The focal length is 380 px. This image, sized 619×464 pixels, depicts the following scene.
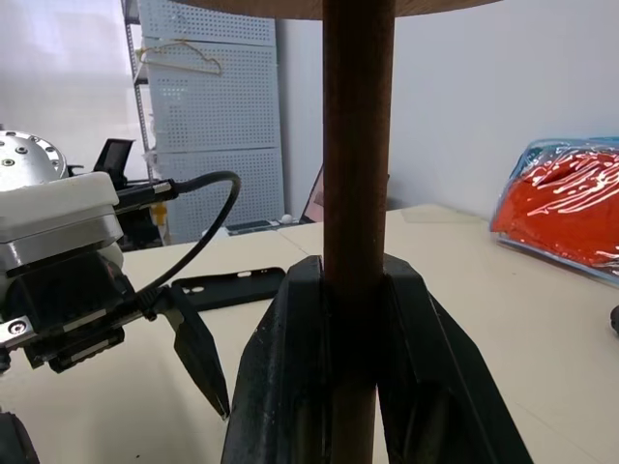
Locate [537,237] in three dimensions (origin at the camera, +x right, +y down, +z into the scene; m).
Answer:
(0.352, 0.008, 0.572)

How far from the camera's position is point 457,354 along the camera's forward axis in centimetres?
6.1

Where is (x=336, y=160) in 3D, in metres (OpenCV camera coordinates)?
(0.006, -0.013, 0.070)

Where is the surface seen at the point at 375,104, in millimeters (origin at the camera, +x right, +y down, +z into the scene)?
(13, -23, 68)

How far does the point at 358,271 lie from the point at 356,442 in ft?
0.13

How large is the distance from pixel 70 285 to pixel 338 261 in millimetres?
134

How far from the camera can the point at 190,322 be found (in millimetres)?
195

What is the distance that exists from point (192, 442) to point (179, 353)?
8.5 cm

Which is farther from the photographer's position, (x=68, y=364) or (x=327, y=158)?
(x=68, y=364)

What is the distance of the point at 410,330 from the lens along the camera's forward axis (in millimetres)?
63

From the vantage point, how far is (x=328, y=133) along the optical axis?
7.1cm

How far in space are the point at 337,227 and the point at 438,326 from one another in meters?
0.03

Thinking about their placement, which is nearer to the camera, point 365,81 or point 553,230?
point 365,81

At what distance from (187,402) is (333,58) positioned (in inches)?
11.24

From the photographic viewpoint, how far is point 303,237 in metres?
0.69

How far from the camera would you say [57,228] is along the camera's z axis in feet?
0.48

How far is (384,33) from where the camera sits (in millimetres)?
67

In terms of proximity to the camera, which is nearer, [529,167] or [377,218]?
[377,218]

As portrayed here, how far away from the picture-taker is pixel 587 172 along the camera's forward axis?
541mm

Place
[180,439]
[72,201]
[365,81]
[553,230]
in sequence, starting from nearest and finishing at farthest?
[365,81] < [72,201] < [180,439] < [553,230]

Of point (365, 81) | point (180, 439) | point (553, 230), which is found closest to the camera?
point (365, 81)

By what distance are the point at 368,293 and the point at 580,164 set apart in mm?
627

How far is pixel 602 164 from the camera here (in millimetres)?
528
